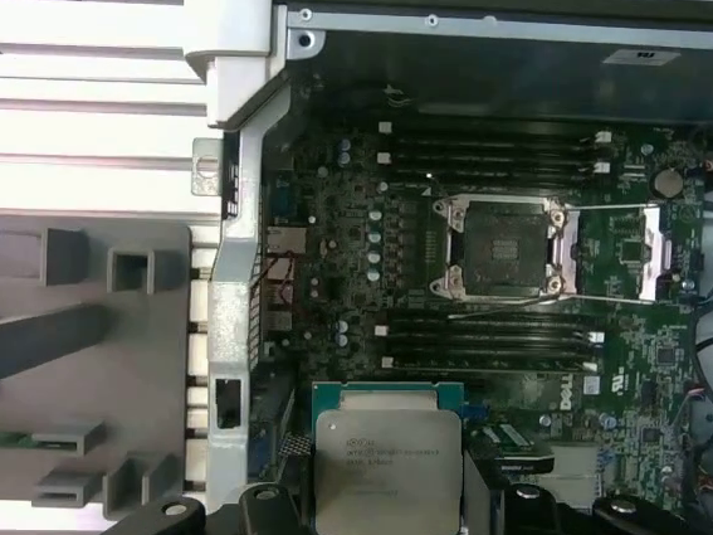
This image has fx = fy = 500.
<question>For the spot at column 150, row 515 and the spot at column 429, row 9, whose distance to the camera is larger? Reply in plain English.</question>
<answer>That would be the spot at column 429, row 9.</answer>
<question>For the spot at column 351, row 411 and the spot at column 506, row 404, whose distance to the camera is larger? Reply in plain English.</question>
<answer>That would be the spot at column 506, row 404.</answer>
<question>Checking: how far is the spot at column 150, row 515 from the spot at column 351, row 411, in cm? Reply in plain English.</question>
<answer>roughly 5.9 cm</answer>
